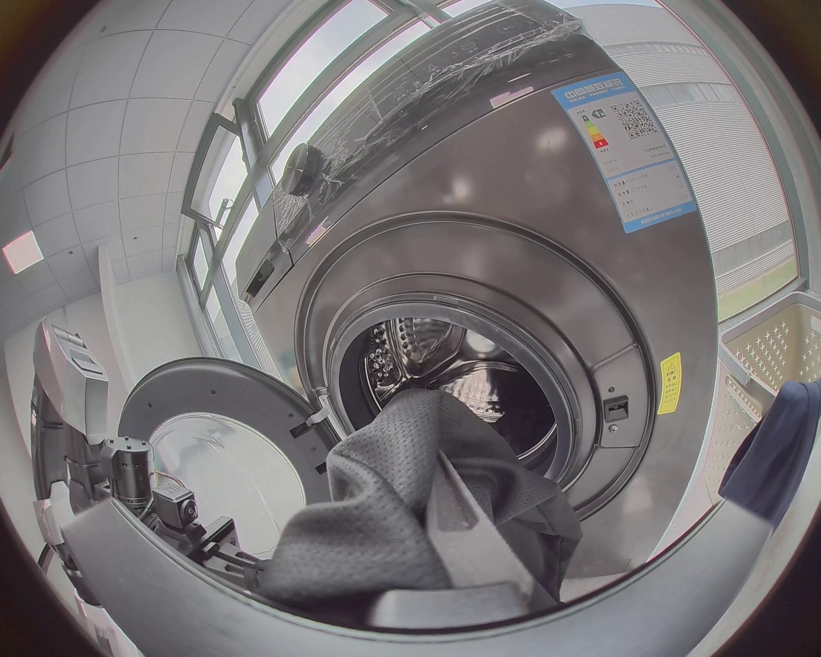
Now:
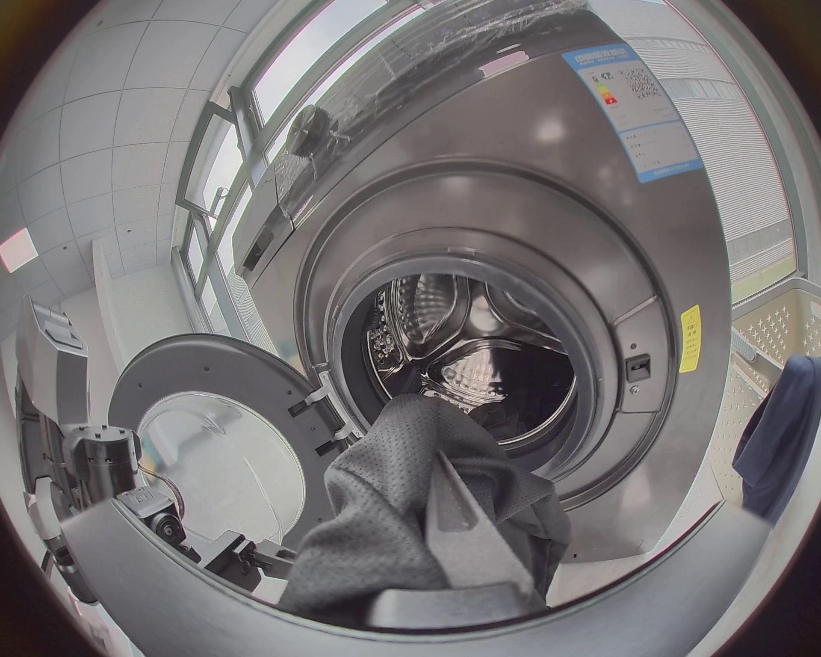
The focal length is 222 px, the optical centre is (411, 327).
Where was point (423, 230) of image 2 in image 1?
[411, 276]
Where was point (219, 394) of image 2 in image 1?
[224, 415]
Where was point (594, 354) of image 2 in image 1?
[572, 396]
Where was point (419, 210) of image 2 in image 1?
[407, 257]
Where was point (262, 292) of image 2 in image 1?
[264, 318]
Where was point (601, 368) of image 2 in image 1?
[579, 409]
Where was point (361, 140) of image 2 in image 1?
[351, 186]
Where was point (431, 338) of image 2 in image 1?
[429, 358]
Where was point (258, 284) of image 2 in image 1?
[261, 311]
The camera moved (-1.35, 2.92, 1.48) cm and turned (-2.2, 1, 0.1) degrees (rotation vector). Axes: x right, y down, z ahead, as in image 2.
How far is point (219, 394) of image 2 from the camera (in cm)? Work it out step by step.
In image 1: (224, 415)
Lens distortion: too large to triangulate
Estimated depth: about 24.7 cm
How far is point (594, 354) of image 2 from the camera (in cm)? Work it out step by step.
In image 1: (572, 396)
Lens distortion: too large to triangulate
Estimated depth: about 14.5 cm
